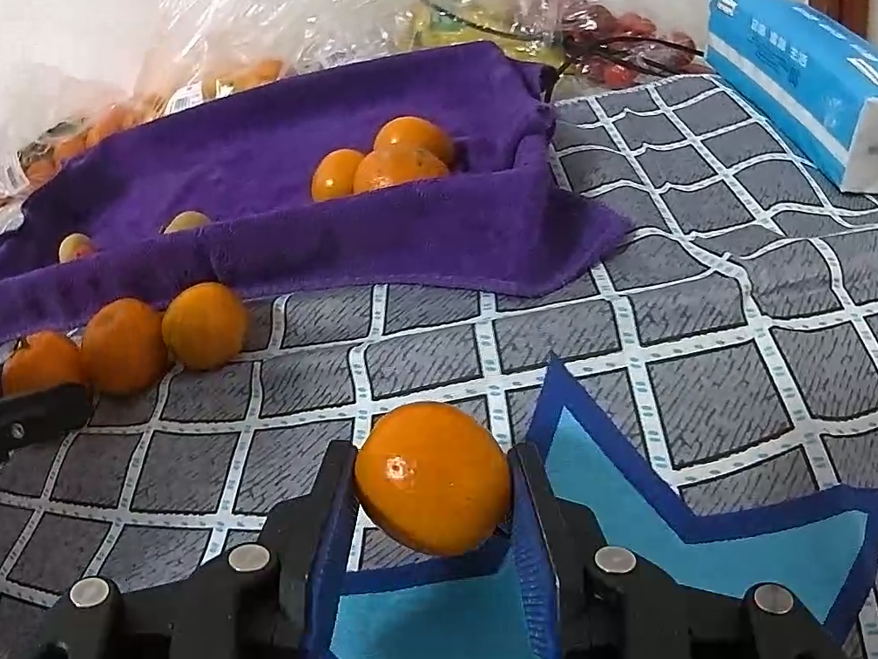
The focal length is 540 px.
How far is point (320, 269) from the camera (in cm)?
21.4
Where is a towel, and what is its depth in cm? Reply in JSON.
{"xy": [496, 226], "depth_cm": 19.2}
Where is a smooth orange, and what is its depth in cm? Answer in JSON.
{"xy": [428, 469], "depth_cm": 10.2}
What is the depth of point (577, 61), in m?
0.336
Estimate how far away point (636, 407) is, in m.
0.144
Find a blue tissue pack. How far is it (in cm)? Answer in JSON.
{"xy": [840, 99], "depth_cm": 18.1}
